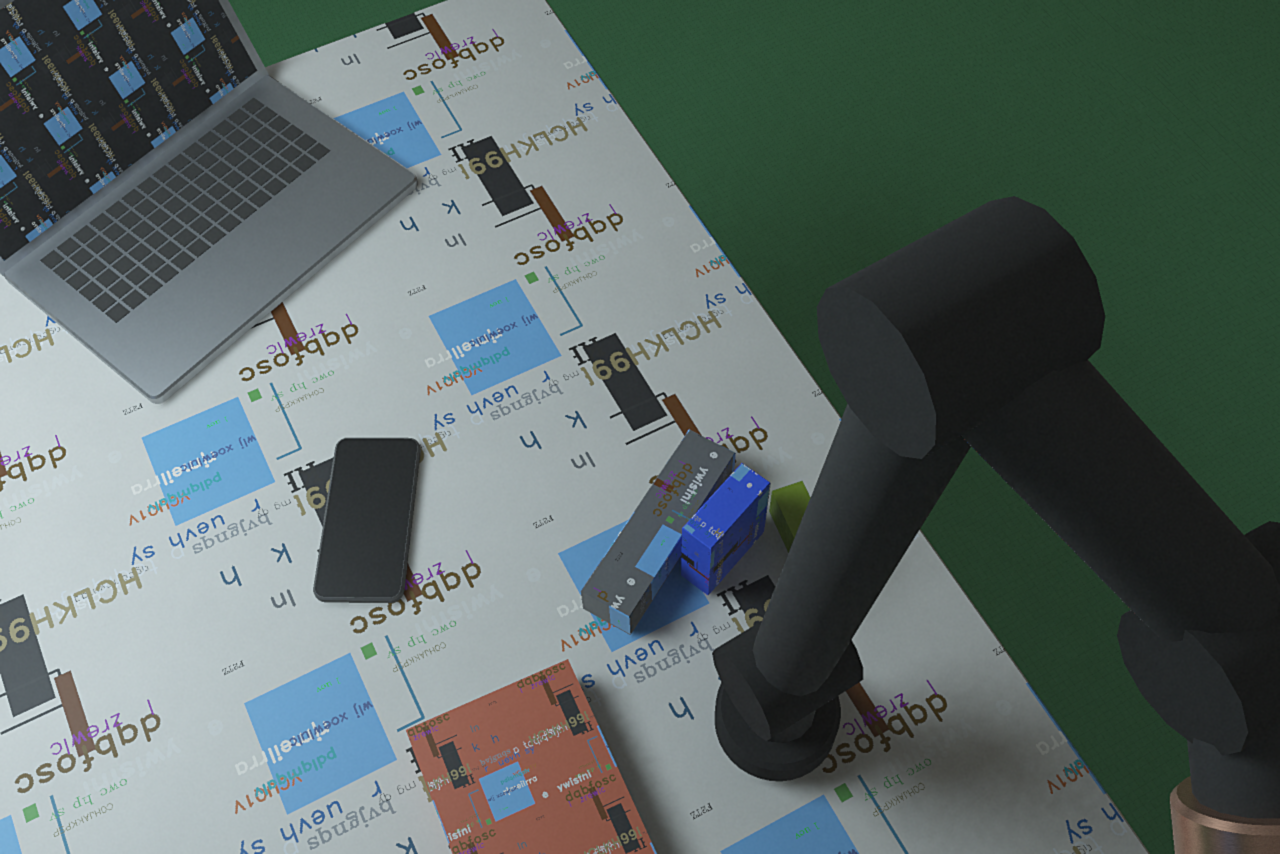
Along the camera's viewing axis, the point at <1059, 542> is 203.4 centimetres out.
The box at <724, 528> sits 100.2 centimetres from the camera.
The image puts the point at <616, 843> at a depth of 94.0 centimetres.
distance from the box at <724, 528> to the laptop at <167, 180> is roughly 66.7 centimetres
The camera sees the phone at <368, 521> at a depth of 109.8 centimetres.
